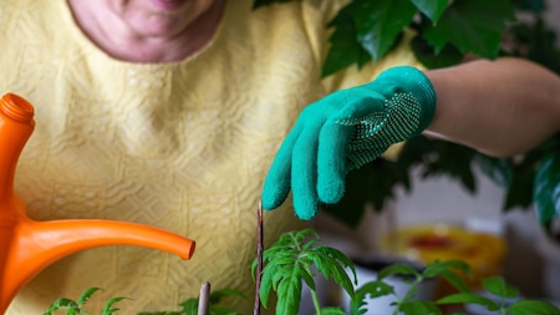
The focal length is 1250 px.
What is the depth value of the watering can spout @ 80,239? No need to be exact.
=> Roughly 117 cm
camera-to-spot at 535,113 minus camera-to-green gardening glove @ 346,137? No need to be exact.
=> Roughly 31 cm
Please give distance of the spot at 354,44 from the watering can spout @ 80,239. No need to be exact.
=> Roughly 40 cm
